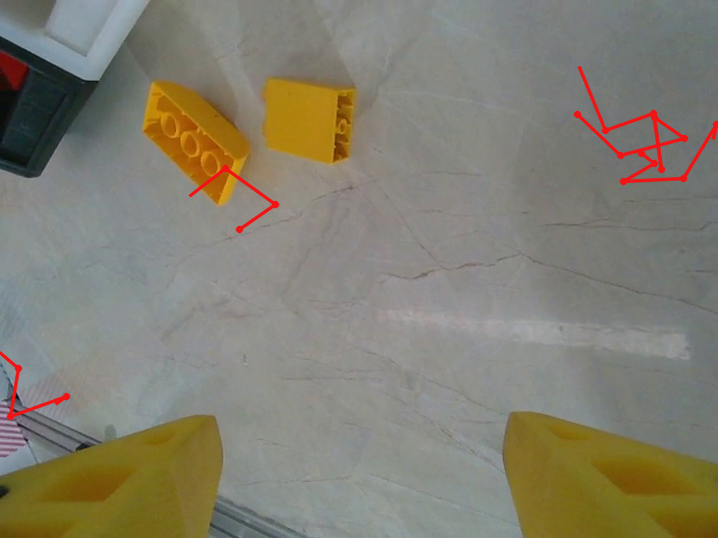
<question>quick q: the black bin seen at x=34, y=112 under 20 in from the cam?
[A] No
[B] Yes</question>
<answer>B</answer>
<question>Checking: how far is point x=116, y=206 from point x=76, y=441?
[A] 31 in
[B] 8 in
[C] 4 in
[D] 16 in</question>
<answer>D</answer>
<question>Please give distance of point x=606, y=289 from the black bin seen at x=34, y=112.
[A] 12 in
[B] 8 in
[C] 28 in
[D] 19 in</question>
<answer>A</answer>
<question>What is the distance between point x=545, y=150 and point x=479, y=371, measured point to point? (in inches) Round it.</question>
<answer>4 in</answer>
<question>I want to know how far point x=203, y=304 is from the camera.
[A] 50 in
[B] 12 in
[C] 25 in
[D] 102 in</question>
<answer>B</answer>
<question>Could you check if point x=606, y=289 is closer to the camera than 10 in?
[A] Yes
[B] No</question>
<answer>A</answer>
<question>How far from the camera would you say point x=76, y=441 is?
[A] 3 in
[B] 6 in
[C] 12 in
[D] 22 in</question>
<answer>D</answer>
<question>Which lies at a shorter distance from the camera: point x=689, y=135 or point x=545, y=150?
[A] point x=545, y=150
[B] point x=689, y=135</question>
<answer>B</answer>
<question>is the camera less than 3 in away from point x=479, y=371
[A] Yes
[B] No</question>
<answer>B</answer>
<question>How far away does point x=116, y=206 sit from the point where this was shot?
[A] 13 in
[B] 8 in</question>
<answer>A</answer>
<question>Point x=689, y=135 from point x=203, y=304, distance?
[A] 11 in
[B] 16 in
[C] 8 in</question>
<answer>A</answer>
